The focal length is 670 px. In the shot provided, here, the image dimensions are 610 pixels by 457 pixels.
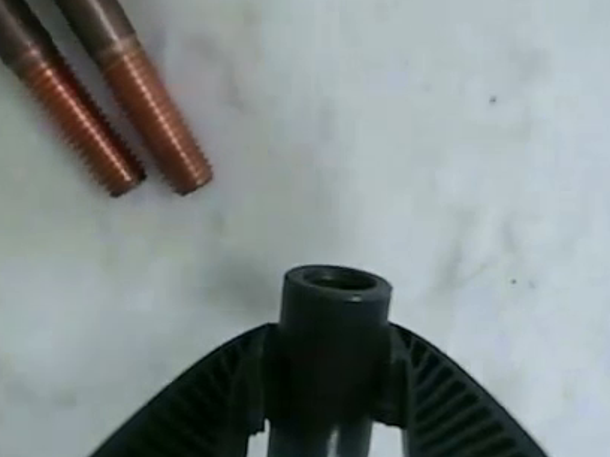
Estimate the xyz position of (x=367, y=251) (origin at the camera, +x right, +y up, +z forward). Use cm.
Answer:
(1.3, -0.5, 14.5)

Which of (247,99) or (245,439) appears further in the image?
(247,99)

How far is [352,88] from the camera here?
0.138m

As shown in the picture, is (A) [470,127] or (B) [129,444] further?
(A) [470,127]

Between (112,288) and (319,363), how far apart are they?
5.5cm

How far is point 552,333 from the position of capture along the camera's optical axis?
0.148 meters

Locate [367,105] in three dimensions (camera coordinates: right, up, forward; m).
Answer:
(0.013, 0.025, 0.139)

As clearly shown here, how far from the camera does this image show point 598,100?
0.452ft

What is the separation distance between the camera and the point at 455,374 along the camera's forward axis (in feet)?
0.363

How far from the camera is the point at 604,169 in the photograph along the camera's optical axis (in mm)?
141

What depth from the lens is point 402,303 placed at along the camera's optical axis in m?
0.148

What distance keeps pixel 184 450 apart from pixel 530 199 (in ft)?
0.291

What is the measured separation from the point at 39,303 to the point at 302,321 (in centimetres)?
6.5

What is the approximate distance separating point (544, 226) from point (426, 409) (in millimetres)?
60

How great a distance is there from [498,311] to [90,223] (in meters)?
0.090

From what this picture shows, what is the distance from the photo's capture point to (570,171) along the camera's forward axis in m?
0.141

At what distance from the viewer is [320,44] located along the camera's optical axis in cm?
13.7

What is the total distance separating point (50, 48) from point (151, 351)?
0.214 feet

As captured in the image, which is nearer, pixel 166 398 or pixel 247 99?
pixel 166 398

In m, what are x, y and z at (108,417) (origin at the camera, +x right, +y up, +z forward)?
(-0.044, -0.043, 0.155)

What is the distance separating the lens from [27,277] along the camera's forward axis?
14.9 centimetres
